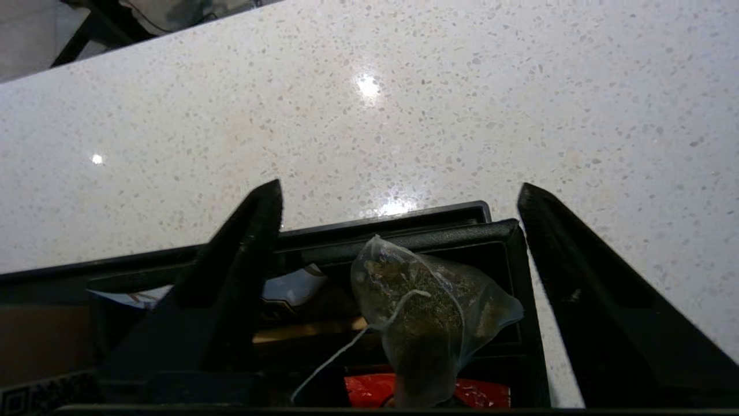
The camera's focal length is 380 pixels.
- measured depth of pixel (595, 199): 23.0cm.
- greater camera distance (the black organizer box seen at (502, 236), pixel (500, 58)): Pixel (500, 58).
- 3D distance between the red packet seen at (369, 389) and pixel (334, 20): 25.2cm.
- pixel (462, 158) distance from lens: 24.5cm.
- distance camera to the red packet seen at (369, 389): 14.3cm.
